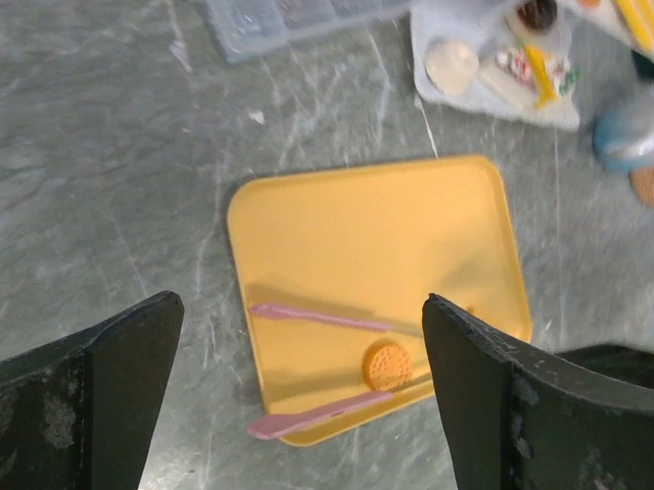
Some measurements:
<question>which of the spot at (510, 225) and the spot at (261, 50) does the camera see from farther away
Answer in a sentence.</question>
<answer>That would be the spot at (510, 225).</answer>
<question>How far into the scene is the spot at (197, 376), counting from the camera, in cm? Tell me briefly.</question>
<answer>Looks like 33.7 centimeters.</answer>
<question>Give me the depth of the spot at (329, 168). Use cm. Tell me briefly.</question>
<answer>40.7 centimeters or so.</answer>
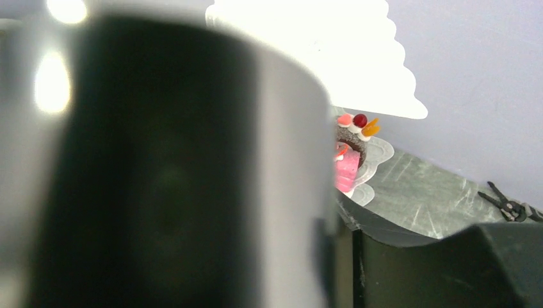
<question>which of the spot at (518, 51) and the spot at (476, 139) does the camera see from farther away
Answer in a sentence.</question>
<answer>That would be the spot at (476, 139).</answer>
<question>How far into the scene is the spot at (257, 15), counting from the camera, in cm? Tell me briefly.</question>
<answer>Looks like 20.5 centimeters.</answer>
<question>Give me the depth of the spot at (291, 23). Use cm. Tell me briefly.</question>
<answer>21.4 centimeters or so.</answer>
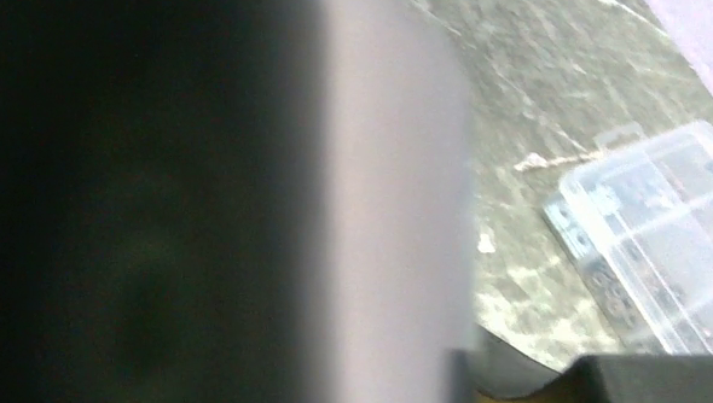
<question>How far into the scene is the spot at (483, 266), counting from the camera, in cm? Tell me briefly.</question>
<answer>Looks like 31.2 centimeters.</answer>
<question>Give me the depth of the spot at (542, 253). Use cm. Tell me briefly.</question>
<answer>32.5 centimeters or so.</answer>
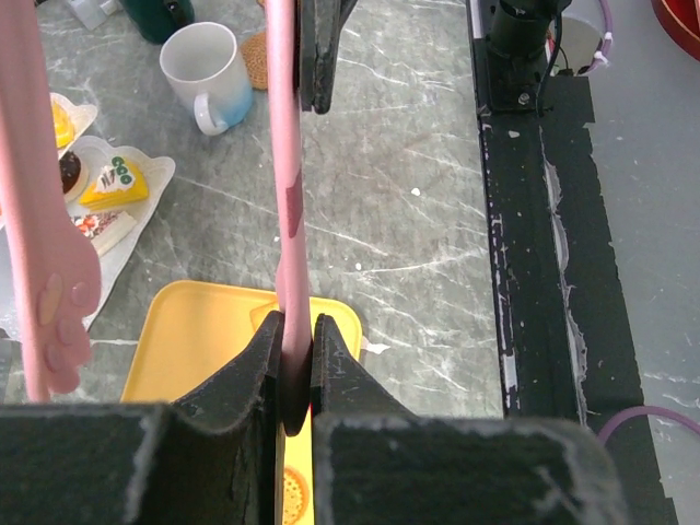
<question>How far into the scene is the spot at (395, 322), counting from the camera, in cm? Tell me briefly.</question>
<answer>Looks like 47.1 centimeters.</answer>
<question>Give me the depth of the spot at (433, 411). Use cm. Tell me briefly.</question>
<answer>43.7 centimeters or so.</answer>
